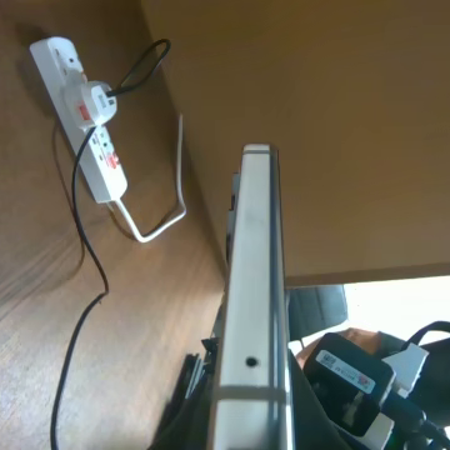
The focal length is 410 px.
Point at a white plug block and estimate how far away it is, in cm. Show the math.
Pixel: (54, 51)
Opposite edges: (56, 37), (122, 194)
Size in the image = sqrt((122 - 56)^2 + (194 - 37)^2) = 170 px
Real size ≈ 20.5 cm
Depth = focal length * real size / size in the image = 410 * 20.5 / 170 = 49.4 cm
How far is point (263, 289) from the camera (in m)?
0.090
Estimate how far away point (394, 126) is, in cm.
82.2
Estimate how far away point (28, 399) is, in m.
0.381
